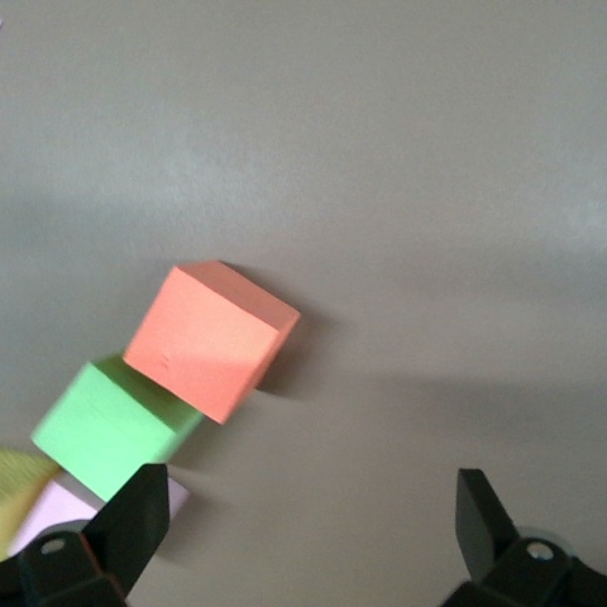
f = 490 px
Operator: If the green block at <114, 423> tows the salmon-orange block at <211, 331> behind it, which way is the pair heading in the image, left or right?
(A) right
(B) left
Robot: B
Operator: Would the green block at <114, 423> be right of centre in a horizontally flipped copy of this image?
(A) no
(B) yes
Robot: B
